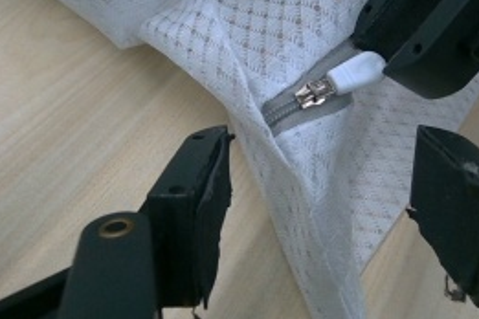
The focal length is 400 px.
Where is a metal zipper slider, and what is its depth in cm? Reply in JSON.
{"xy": [356, 74], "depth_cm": 11.8}
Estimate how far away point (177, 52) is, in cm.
13.8
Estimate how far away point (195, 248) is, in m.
0.065
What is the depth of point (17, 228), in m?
0.137
